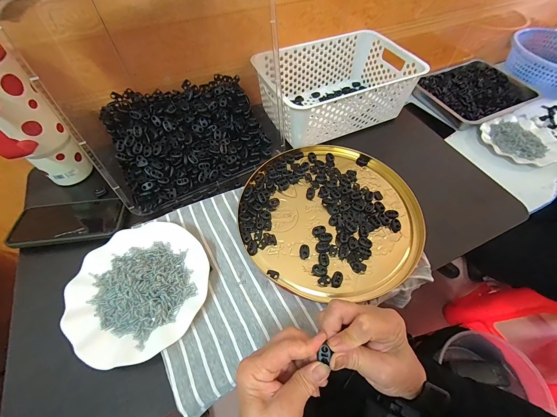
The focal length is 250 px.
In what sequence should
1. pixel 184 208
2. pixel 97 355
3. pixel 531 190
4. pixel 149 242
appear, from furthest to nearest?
pixel 531 190, pixel 184 208, pixel 149 242, pixel 97 355

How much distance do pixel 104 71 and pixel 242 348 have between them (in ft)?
1.620

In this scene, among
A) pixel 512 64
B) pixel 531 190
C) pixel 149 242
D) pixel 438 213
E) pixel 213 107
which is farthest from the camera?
pixel 512 64

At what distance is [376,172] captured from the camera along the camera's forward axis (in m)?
0.480

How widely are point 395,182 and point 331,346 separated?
0.327m

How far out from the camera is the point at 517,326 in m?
1.099

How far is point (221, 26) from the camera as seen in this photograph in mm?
461

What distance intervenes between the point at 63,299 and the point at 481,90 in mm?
1126

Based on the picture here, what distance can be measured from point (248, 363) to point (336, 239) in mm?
226

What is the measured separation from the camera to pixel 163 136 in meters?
0.441

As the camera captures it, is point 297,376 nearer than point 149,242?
Yes

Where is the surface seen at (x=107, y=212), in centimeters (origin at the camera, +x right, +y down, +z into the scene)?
(-36.5, 0.8, 54.0)

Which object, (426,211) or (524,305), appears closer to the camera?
(426,211)

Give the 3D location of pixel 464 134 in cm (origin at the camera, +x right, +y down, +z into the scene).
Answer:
(51.4, -20.4, 70.1)

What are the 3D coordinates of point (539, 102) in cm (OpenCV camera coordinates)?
(79.1, -32.3, 76.9)

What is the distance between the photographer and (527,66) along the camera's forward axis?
806mm

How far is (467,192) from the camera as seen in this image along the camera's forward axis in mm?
515

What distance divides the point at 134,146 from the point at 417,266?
488 mm

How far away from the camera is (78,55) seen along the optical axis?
0.401 m

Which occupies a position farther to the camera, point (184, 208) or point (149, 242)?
point (184, 208)

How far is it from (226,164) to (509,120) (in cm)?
80.3

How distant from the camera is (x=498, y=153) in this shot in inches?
25.87

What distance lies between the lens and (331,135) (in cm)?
52.2
